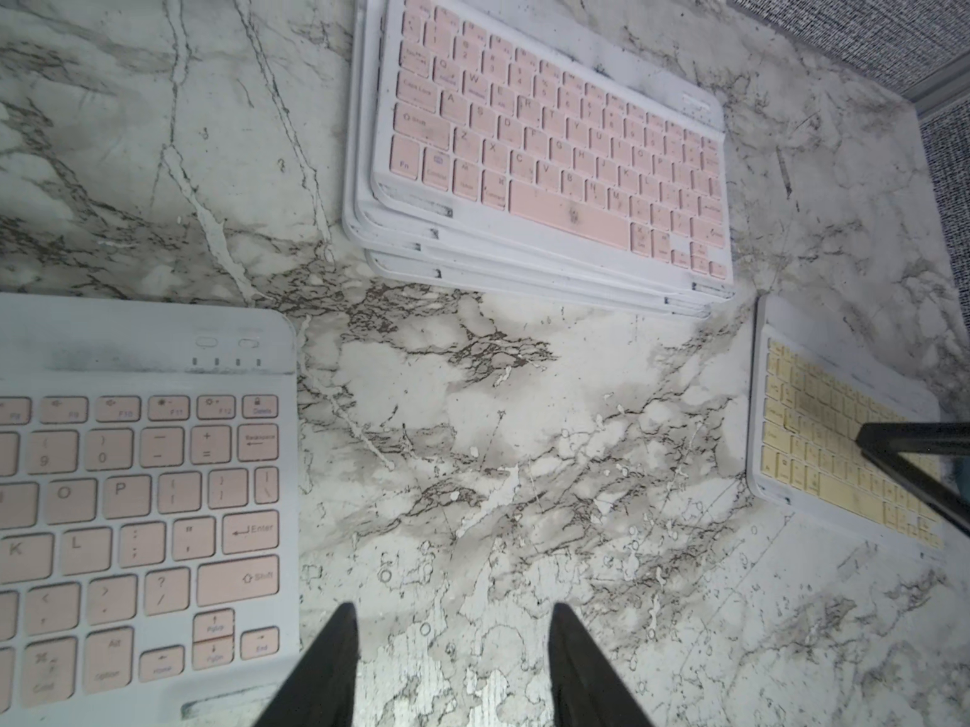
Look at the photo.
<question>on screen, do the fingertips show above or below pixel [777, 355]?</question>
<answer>below</answer>
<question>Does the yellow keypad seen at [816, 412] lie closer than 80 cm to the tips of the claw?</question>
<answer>yes</answer>
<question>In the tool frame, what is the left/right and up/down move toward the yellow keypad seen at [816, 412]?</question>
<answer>right: 28.6 cm; down: 7.8 cm</answer>
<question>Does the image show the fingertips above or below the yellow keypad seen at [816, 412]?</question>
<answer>below</answer>
